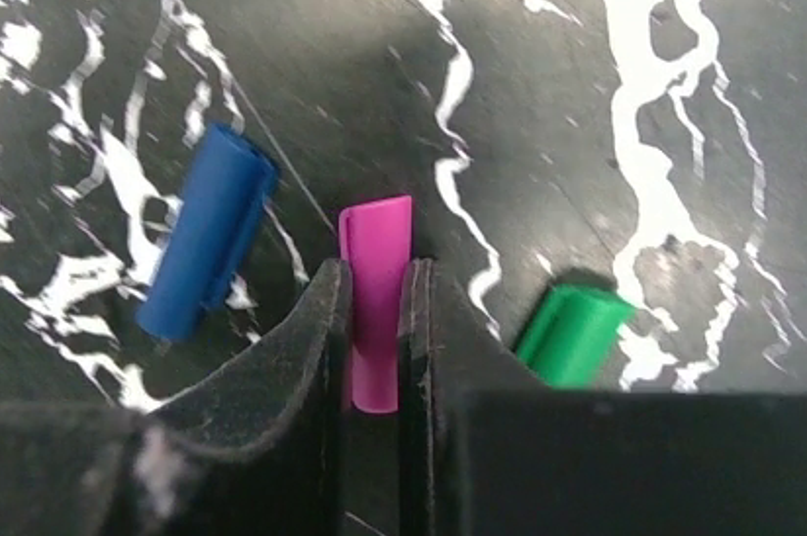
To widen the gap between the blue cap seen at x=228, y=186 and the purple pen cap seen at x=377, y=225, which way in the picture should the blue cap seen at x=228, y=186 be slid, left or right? left
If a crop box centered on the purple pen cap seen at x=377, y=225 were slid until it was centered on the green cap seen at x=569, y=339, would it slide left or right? right
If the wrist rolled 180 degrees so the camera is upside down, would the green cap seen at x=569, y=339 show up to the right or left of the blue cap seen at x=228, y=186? left
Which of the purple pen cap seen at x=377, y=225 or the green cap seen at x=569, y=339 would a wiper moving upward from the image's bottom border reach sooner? the green cap
